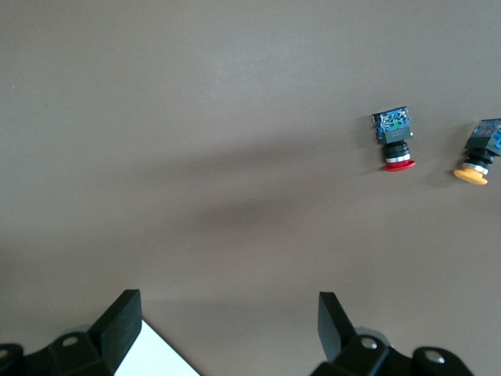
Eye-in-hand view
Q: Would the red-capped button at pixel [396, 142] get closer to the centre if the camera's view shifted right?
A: Yes
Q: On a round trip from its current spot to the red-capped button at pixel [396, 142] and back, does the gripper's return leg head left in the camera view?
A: Yes
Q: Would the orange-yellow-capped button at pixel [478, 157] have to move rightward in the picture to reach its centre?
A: No
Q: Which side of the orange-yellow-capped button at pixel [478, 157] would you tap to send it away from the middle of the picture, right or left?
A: Left
